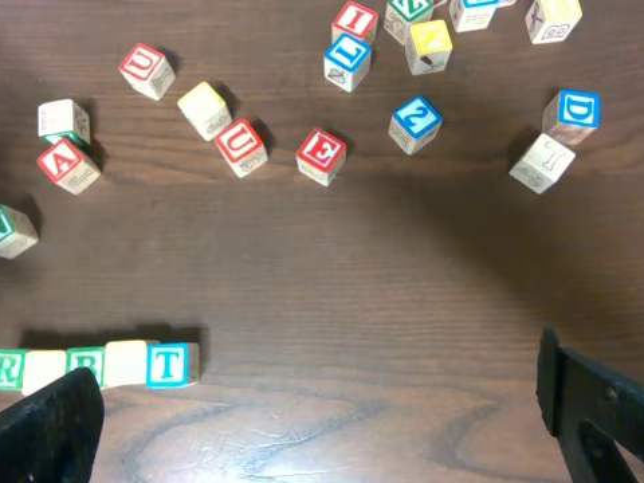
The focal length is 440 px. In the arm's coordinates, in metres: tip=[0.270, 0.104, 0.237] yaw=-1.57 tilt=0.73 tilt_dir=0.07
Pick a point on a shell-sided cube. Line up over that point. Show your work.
Shell-sided cube: pixel (573, 112)
Where the gripper would land: (331, 380)
Gap right in the picture ≈ 0.192 m
Gap up in the picture ≈ 0.204 m
Picture right, in the arm's axes = (cos(yaw), sin(yaw)) = (cos(-1.57), sin(-1.57)) = (0.001, -1.000)
Picture up, in the arm's axes = (-sin(yaw), cos(yaw)) = (1.000, 0.001)
Move = gap right × picture right + gap up × picture up = 0.192 × (0.001, -1.000) + 0.204 × (1.000, 0.001) = (0.204, -0.192) m
Goal = tip + move = (0.270, 0.104) + (0.204, -0.192) = (0.474, -0.088) m
Length of the move = √(0.204² + (-0.192)²) = 0.280 m
Lined up before the move (within 0.02 m)? 0.280 ≥ 0.02, so no
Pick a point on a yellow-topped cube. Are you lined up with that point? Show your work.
Yellow-topped cube: pixel (203, 108)
Where the gripper would land: (331, 380)
Gap right in the picture ≈ -0.104 m
Gap up in the picture ≈ 0.213 m
Picture right, in the arm's axes = (cos(yaw), sin(yaw)) = (cos(-1.57), sin(-1.57)) = (0.001, -1.000)
Picture up, in the arm's axes = (-sin(yaw), cos(yaw)) = (1.000, 0.001)
Move = gap right × picture right + gap up × picture up = -0.104 × (0.001, -1.000) + 0.213 × (1.000, 0.001) = (0.213, 0.104) m
Goal = tip + move = (0.270, 0.104) + (0.213, 0.104) = (0.483, 0.208) m
Length of the move = √(0.213² + 0.104²) = 0.237 m
Lined up (within 0.02 m)? 0.237 ≥ 0.02, so no
